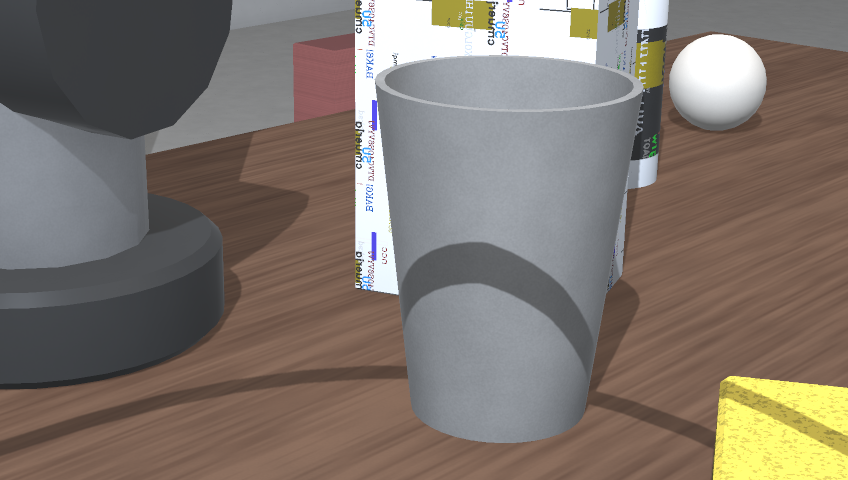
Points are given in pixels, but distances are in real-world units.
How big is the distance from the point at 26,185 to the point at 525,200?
180 mm

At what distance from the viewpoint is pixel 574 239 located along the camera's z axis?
42.0 centimetres

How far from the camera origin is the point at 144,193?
523 mm

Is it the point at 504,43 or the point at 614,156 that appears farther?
the point at 504,43

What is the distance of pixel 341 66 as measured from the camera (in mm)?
3208

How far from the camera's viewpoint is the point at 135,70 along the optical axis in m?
0.472

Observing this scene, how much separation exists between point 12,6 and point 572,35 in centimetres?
19.6

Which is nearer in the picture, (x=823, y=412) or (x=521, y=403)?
(x=823, y=412)

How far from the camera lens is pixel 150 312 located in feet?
1.594

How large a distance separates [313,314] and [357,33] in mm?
110

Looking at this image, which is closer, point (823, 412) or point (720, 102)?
point (823, 412)

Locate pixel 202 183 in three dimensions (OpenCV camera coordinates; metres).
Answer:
(-0.113, -0.029, 0.716)

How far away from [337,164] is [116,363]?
29.1 cm

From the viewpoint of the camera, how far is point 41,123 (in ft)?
1.555

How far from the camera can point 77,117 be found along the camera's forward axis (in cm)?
45.5

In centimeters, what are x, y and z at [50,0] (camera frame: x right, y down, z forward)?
(-11.5, -7.4, 43.2)

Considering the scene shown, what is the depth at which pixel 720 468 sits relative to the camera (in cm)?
36.4

